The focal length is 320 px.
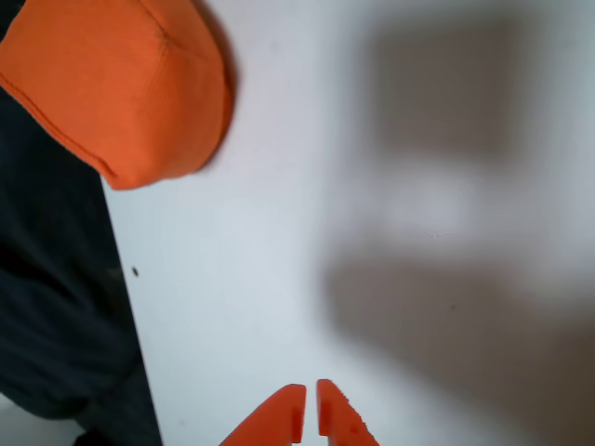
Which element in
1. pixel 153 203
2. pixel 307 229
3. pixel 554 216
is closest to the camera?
pixel 554 216

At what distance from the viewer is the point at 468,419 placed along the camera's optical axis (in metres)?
0.136

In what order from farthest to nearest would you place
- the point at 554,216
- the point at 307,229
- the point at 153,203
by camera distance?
the point at 153,203
the point at 307,229
the point at 554,216

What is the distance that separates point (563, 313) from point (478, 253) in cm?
3.2

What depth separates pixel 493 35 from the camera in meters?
0.092

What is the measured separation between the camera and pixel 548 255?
0.102 metres

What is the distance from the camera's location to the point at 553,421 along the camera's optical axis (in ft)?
0.385

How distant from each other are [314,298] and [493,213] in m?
0.087

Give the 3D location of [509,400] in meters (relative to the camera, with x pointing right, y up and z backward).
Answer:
(0.083, -0.067, -0.124)

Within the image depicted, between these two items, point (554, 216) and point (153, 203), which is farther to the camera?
point (153, 203)

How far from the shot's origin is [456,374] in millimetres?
133

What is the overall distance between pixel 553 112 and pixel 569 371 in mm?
87

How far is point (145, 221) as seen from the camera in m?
0.217

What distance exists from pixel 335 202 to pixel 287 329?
0.081 metres

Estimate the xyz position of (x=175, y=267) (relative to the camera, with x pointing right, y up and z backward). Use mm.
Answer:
(-81, -27, -217)

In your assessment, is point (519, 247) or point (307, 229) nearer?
point (519, 247)

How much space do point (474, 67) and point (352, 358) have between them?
0.131 meters

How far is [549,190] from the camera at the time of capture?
0.096 m

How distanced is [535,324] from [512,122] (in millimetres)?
69

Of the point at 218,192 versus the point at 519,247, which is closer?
the point at 519,247

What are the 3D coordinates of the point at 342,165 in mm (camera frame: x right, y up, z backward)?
(19, 25, -129)

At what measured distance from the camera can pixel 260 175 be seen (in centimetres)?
15.3

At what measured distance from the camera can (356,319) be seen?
150 millimetres
